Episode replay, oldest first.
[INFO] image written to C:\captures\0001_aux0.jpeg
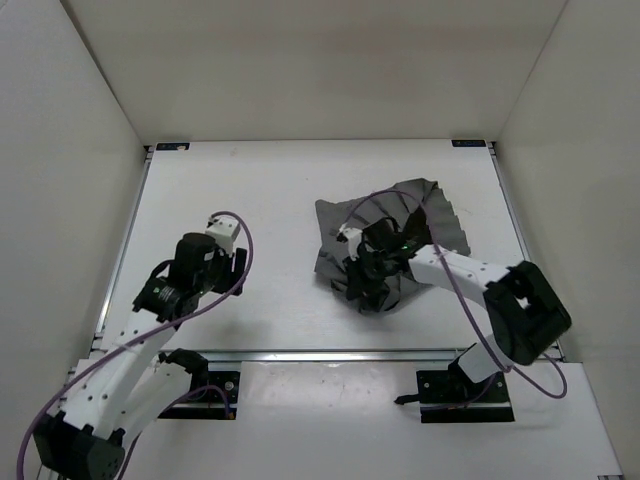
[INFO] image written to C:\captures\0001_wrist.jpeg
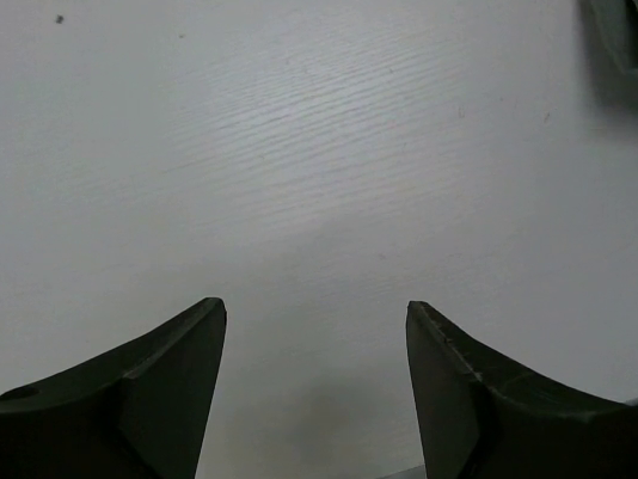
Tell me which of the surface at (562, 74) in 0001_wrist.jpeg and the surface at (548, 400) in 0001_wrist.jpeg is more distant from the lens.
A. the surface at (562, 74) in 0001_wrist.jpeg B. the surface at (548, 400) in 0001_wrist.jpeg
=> A.
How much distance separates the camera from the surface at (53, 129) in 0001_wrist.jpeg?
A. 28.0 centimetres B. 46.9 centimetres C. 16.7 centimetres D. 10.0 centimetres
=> A.
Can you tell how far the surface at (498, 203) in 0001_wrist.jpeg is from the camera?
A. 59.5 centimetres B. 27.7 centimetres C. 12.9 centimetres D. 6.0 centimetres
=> B.
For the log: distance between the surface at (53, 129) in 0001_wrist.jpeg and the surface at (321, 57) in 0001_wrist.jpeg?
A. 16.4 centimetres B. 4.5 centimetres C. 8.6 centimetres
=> A.
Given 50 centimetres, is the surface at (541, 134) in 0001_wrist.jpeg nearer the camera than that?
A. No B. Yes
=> B.
